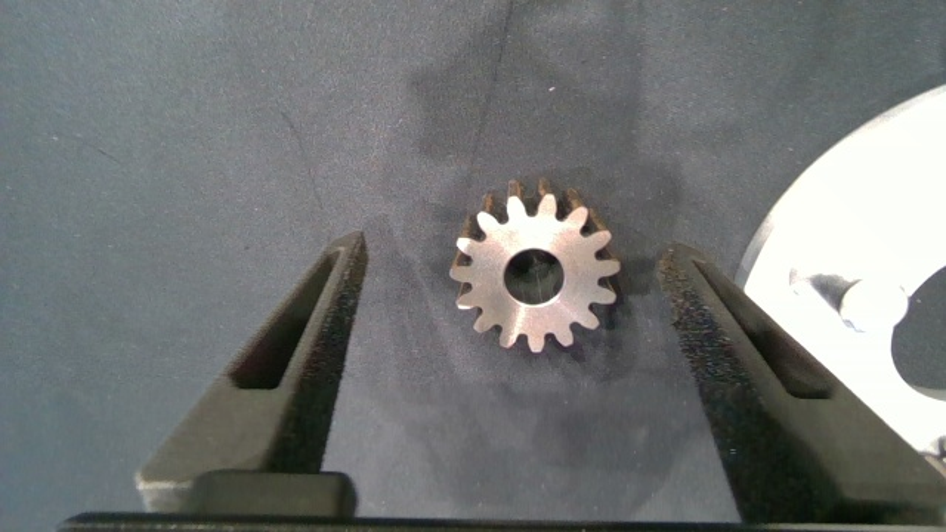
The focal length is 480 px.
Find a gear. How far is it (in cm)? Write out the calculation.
Location: (534, 263)
Endpoints: (480, 309), (598, 217)
Apparent span = sqrt((598 - 480)^2 + (309 - 217)^2) = 150 px
Actual span: about 3.8 cm
Depth = focal length * actual span / apparent span = 480 * 3.8 / 150 = 12.2 cm
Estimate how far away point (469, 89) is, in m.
0.129
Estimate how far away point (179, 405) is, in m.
0.173
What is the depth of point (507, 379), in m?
0.158
